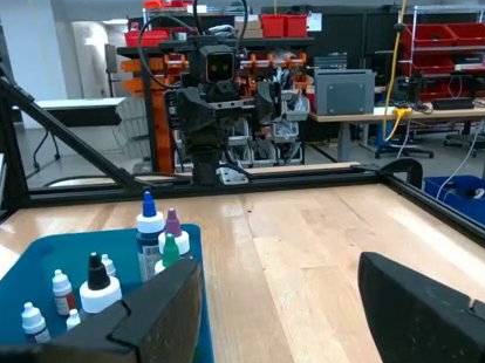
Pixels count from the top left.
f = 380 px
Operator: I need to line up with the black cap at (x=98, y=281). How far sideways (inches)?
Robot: left 4 in
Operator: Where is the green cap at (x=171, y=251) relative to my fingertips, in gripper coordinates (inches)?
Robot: left 3 in, then down 3 in, then forward 7 in
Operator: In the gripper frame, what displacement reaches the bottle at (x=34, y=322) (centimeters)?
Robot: left 19 cm, then down 16 cm, then forward 18 cm
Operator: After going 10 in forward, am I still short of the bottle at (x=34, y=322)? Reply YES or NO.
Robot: NO
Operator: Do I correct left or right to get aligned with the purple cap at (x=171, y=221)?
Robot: left
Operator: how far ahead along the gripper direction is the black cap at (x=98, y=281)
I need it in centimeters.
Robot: about 13 cm
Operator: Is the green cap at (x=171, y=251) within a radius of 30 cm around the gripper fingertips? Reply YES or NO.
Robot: YES
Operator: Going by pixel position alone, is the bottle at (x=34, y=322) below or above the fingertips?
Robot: below
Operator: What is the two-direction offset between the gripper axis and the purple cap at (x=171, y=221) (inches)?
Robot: left 3 in, then down 3 in
